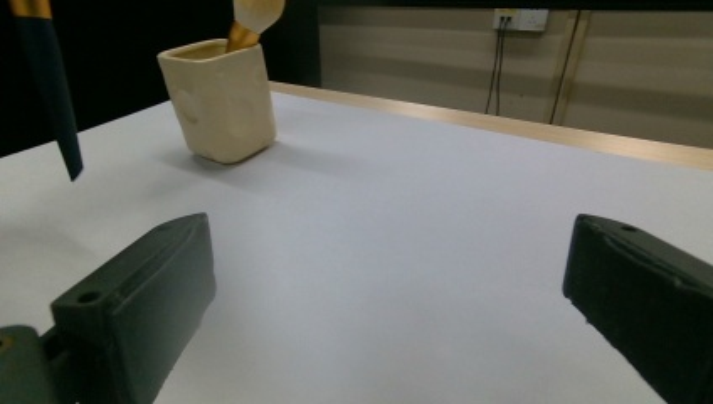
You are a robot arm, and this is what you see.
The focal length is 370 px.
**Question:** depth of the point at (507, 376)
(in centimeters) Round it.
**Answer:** 18 cm

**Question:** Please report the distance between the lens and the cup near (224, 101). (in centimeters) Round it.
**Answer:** 35 cm

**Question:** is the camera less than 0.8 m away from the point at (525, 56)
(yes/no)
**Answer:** No

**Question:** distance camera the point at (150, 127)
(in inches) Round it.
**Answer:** 19 in

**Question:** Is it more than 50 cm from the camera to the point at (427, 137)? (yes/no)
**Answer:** No

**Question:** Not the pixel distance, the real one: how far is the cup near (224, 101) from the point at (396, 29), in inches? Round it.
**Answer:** 52 in

